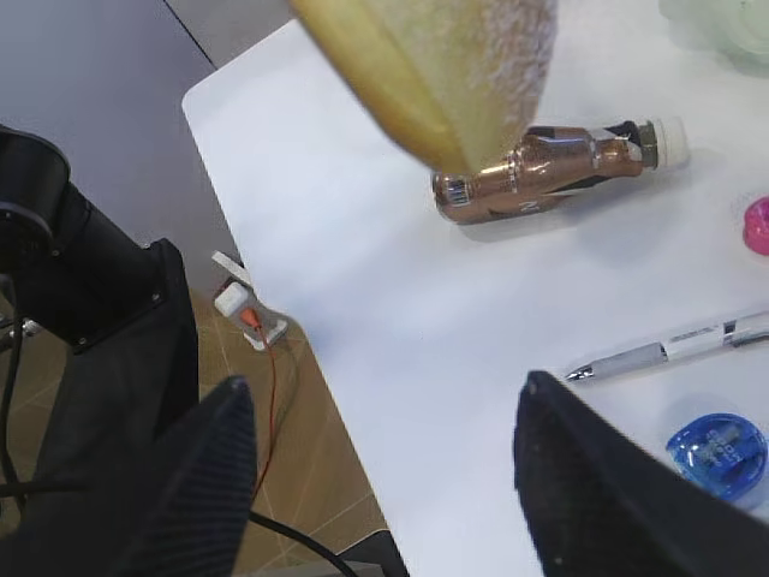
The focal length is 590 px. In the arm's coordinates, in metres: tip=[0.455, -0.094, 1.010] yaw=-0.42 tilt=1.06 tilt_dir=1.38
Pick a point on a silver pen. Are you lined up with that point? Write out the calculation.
Silver pen: at (749, 329)
Going straight down, the gripper lands at: (550, 551)
Offset right in the image ≈ 0.123 m
Offset up in the image ≈ 0.100 m
Image right, in the arm's axes = (cos(yaw), sin(yaw)) = (cos(-0.42), sin(-0.42)) = (0.913, -0.408)
Image up, in the arm's axes = (-sin(yaw), cos(yaw)) = (0.408, 0.913)
Move = offset right · image right + offset up · image up = 0.123 · (0.913, -0.408) + 0.100 · (0.408, 0.913) = (0.153, 0.041) m
New position = tip + move = (0.455, -0.094) + (0.153, 0.041) = (0.608, -0.053) m
Length of the move = √(0.153² + 0.041²) = 0.158 m
Lined up (within 0.02 m)? 0.158 ≥ 0.02, so no
